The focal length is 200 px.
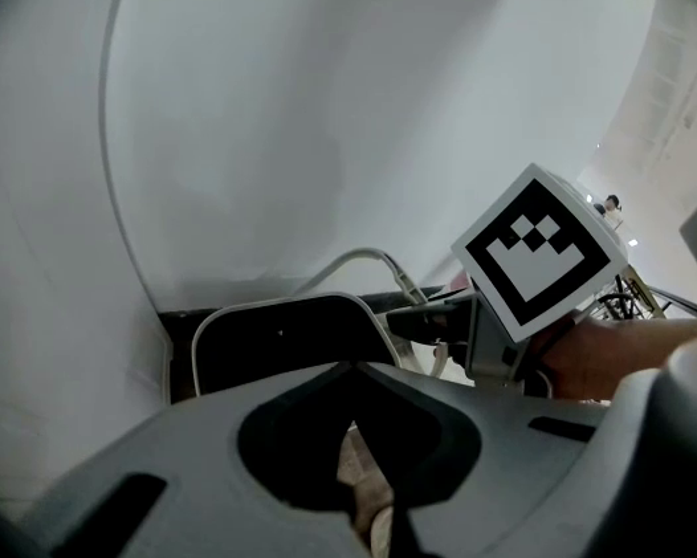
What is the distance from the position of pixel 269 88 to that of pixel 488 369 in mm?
271

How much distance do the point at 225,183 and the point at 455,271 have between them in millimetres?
629

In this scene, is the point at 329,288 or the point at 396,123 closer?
the point at 396,123

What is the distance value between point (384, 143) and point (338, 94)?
80 millimetres

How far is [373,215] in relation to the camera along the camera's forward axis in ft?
0.95

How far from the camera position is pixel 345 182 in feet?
0.75

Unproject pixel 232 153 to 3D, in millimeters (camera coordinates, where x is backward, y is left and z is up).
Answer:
(-154, 110, 118)

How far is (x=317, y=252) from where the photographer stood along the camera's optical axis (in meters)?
0.31

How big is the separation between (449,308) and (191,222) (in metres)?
0.27

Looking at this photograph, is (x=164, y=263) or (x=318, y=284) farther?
(x=318, y=284)

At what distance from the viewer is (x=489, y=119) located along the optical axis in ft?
0.69

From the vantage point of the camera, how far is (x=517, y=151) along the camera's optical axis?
27.8 cm

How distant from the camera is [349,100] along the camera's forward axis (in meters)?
0.15

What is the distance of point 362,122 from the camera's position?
176 mm

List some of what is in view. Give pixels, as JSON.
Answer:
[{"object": "container", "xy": [274, 349]}]

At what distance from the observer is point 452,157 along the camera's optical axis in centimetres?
24.9

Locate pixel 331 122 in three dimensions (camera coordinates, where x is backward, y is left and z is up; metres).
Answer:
(-0.167, 0.017, 0.155)

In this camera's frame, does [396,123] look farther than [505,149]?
No
